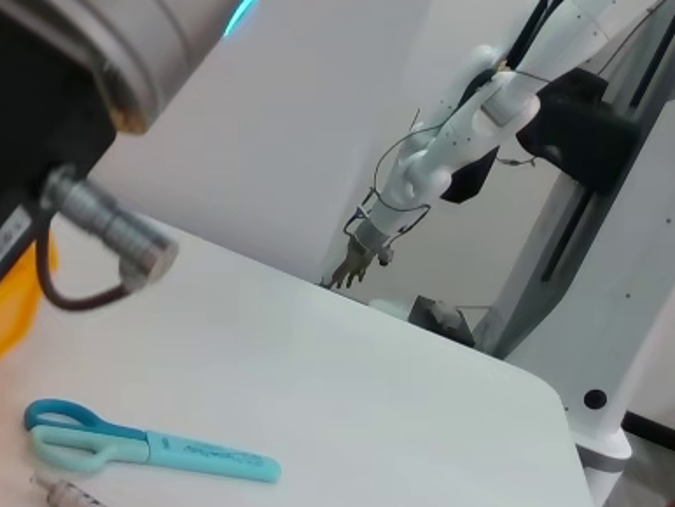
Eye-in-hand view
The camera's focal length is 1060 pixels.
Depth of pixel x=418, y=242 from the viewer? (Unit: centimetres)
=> I'd estimate 284.4 centimetres.
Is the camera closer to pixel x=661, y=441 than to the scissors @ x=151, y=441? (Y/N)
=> N.
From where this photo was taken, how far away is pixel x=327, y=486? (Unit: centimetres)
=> 52.8 centimetres.
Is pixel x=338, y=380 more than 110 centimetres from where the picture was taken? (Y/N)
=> N.
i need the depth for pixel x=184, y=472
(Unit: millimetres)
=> 487 millimetres from the camera.
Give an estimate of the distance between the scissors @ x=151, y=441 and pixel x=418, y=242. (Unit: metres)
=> Around 2.380 metres.
